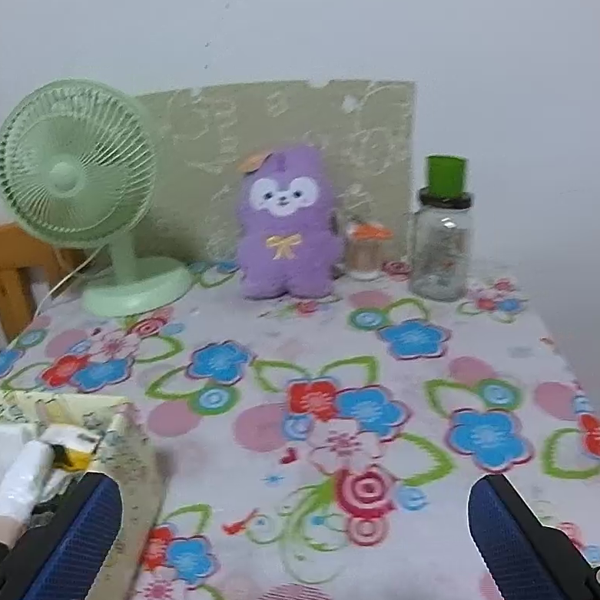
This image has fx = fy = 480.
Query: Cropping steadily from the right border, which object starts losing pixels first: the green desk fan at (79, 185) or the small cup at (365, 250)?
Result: The small cup.
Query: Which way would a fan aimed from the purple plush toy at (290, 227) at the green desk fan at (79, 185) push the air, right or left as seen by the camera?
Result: Left.
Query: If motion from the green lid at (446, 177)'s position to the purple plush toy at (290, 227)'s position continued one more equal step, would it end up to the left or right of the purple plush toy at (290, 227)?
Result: Left.
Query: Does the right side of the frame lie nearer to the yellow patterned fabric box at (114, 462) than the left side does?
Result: No.
